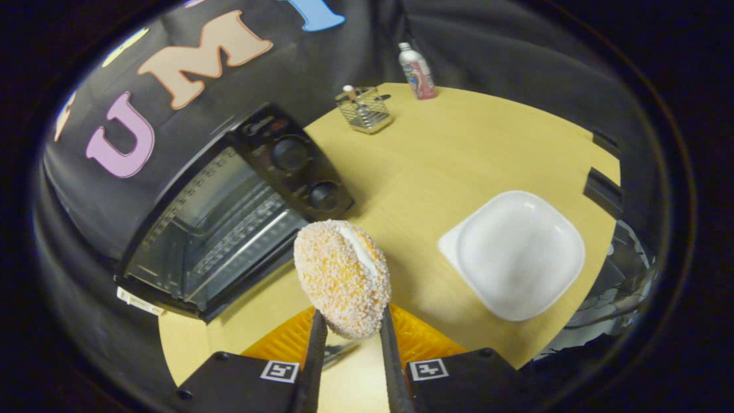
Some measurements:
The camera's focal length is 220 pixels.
Please verify whether the lens is less than 9 centimeters from pixel x=456, y=338.
[1] No
[2] Yes
Answer:
1
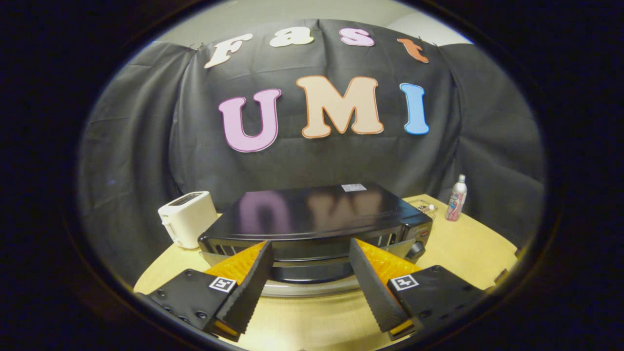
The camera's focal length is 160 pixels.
Please verify whether the lens is less than 7 centimeters from pixel x=249, y=264.
[1] No
[2] Yes
Answer:
1
